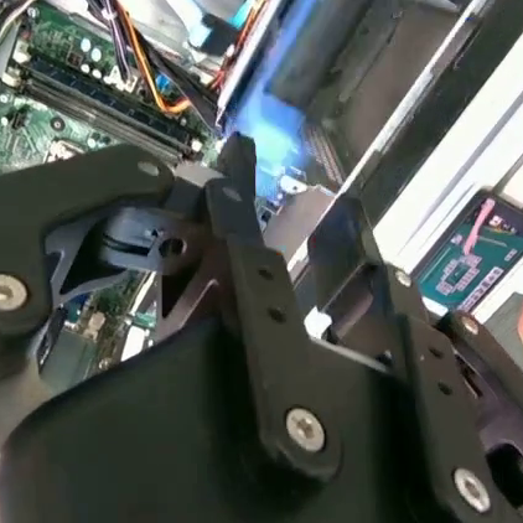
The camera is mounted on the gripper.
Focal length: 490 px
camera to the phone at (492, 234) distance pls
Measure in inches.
Depth: 18.1 inches.

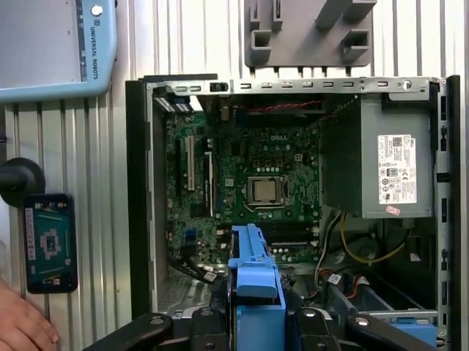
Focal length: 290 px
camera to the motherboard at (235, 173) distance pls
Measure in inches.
Depth: 18.4 inches.

